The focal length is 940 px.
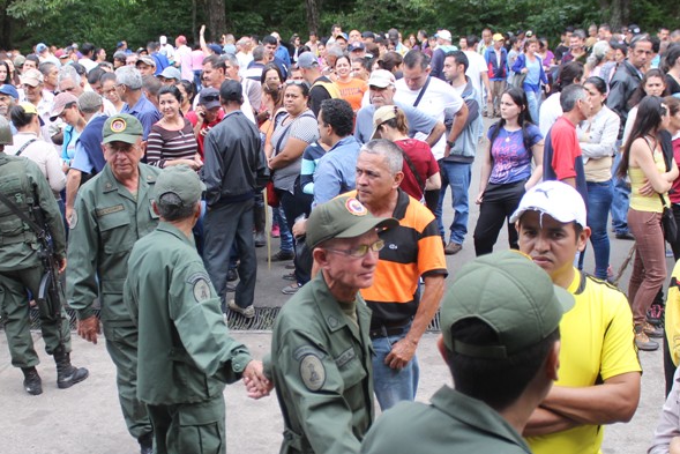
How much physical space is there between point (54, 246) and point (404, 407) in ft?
18.1

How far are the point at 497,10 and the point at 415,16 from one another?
2.71m

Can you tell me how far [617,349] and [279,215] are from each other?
7519 millimetres

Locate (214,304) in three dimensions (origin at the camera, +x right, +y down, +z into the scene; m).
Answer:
(-0.58, 0.36, 4.28)

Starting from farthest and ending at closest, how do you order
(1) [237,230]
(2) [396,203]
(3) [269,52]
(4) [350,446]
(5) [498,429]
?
(3) [269,52]
(1) [237,230]
(2) [396,203]
(4) [350,446]
(5) [498,429]

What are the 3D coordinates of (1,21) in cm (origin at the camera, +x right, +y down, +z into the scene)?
(-1172, -709, 3267)

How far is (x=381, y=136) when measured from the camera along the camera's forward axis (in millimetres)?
6973

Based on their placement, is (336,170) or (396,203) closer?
(396,203)

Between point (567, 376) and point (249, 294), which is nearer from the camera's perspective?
point (567, 376)

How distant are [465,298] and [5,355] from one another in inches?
265

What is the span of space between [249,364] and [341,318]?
0.73 m

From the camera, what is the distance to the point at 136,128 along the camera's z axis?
5892 millimetres

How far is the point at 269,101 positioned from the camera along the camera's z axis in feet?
33.2

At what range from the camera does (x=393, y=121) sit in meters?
6.73

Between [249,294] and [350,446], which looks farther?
[249,294]

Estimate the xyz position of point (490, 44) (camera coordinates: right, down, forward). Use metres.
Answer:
(3.31, -4.02, 21.17)

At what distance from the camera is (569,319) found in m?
3.11

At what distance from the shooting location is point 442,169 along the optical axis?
31.8ft

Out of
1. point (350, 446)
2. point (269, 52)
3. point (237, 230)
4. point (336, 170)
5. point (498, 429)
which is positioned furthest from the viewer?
point (269, 52)

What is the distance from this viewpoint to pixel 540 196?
3.38 m

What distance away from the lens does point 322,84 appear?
10281mm

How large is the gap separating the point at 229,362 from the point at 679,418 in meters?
1.92

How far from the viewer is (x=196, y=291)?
425 cm
